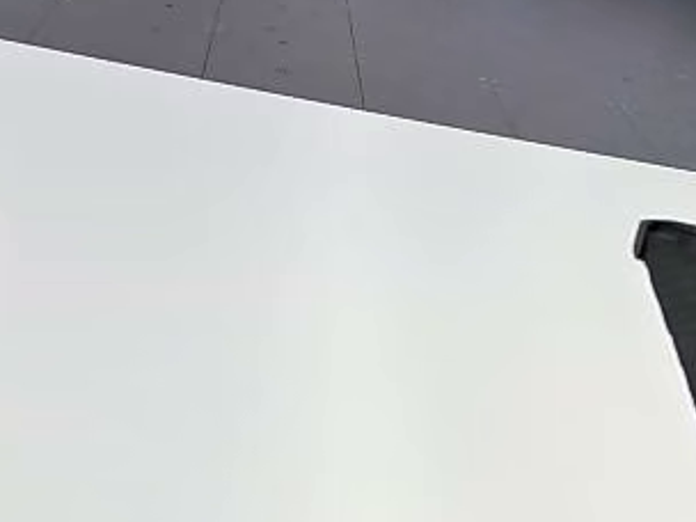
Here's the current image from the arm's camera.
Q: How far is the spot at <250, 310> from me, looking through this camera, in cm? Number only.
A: 29
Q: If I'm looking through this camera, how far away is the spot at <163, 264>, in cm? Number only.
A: 30
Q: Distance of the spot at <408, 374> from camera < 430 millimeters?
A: Yes.
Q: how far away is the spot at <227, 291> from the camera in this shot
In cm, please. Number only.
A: 30
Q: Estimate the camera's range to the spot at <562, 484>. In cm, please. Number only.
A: 27
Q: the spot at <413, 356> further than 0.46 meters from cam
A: No.
